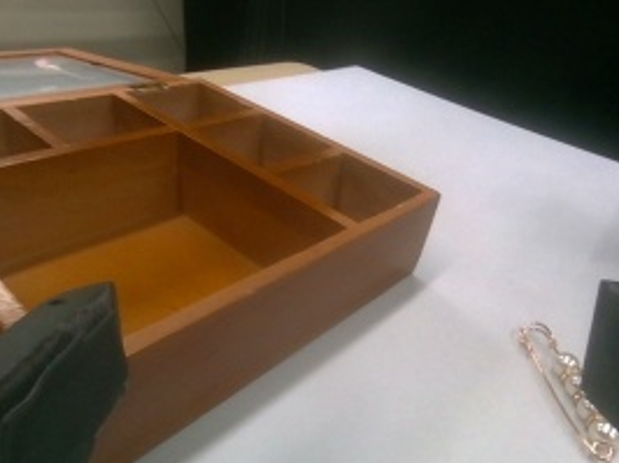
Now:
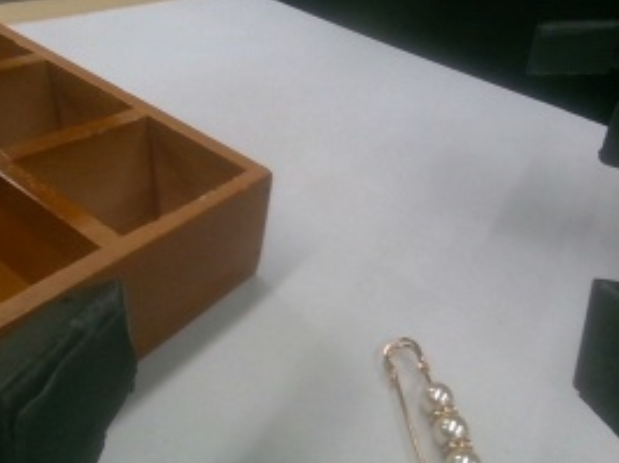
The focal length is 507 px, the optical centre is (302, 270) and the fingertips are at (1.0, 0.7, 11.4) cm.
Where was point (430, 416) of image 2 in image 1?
[561, 376]
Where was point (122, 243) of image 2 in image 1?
[359, 227]
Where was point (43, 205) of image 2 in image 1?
[302, 202]
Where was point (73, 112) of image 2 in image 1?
[275, 151]
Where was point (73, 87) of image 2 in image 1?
[282, 132]
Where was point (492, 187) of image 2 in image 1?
[589, 228]
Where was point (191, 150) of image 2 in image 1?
[378, 177]
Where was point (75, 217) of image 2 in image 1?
[325, 209]
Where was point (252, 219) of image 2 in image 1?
[423, 228]
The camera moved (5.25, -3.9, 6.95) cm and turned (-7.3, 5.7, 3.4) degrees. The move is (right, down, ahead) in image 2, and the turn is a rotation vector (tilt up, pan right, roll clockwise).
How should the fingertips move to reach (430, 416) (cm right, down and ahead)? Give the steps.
Match in image 1: (561, 376)
Lens distortion: small
With the camera's turn undone = (561, 376) rotated by (7.3, -5.7, -3.4) degrees = (500, 294)
Shift in y = 294 - 416 = -122 px
Pixels from centre = 294 - 270 = 24 px
Depth = (focal length × move down - pixels from centre × move ahead) / shift = (507 × (-3.9) - 24 × 6.95) / (-122) = (-1977.3 - 166.8) / (-122) = -2144.1 / (-122) = 17.6 cm
Right of the camera = (x - centre x) × depth / focal length = (430 - 302) × 17.6 / 507 = 4.4 cm
Down from the camera = (y - centre y) × depth / focal length = (416 - 270) × 17.6 / 507 = 5.1 cm
From the fingertips = (right, down, depth) - fingertips = (4.4, 5.1, 17.6) - (1.0, 0.7, 11.4) = (3.4, 4.4, 6.2) cm
Between the fingers? no
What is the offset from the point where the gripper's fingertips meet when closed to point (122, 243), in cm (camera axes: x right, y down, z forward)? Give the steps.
Match in image 1: (359, 227)
Lens distortion: small
With the camera's turn undone = (359, 227) rotated by (7.3, -5.7, -3.4) degrees = (304, 159)
Shift in x = 304 - 122 = 182 px
Pixels from centre = 304 - 302 = 2 px
Depth = (focal length × move right - pixels from centre × move ahead) / shift = (507 × 5.25 - 2 × 6.95) / 182 = (2661.75 - 13.9) / 182 = 2647.85 / 182 = 14.5 cm
Right of the camera = (x - centre x) × depth / focal length = (122 - 302) × 14.5 / 507 = -5.1 cm
Down from the camera = (y - centre y) × depth / focal length = (243 - 270) × 14.5 / 507 = -0.8 cm
From the fingertips = (right, down, depth) - fingertips = (-5.1, -0.8, 14.5) - (1.0, 0.7, 11.4) = (-6.1, -1.5, 3.1) cm
Between the fingers? no
